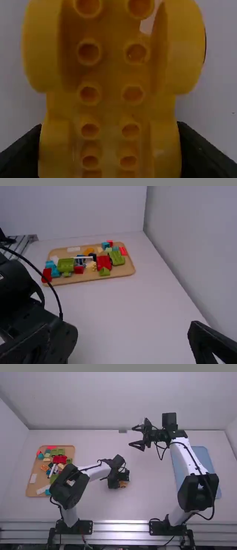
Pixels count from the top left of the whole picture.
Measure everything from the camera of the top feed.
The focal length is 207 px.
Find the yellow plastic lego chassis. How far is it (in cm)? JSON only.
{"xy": [110, 31], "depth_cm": 6.7}
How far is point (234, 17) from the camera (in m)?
0.097
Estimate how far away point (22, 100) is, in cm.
10.7
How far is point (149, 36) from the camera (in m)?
0.069
